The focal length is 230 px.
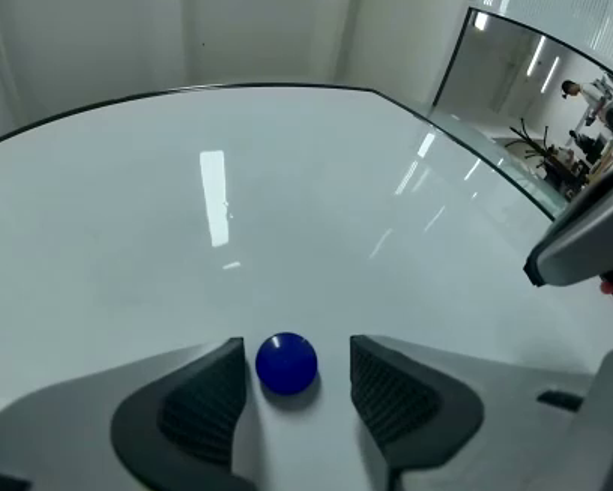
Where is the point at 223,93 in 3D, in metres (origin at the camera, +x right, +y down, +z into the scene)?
(-0.148, -0.270, 0.340)

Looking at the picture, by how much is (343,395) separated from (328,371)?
0.01 meters

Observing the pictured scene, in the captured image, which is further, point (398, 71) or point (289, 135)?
point (398, 71)

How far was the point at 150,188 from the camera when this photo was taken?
0.545ft

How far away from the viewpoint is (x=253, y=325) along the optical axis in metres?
0.12

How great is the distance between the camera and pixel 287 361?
0.313 feet

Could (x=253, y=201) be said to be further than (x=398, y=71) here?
No

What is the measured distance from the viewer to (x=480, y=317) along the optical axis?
0.14 meters

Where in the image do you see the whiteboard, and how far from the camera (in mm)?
(119, 242), 130 mm

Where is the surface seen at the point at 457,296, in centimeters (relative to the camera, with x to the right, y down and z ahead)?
(11.1, 3.9, 15.0)

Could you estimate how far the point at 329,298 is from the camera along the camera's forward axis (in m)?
0.14

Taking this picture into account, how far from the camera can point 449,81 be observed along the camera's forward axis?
4.804 feet

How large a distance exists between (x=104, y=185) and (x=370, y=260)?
0.24m

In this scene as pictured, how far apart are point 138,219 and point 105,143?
16.2cm

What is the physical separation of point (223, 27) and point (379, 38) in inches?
57.01

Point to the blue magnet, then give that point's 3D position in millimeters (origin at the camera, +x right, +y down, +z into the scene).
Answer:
(289, 364), at (-7, 53, 95)

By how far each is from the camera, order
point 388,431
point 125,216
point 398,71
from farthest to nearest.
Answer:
1. point 398,71
2. point 125,216
3. point 388,431

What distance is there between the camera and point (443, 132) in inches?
15.90

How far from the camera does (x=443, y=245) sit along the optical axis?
0.18 meters
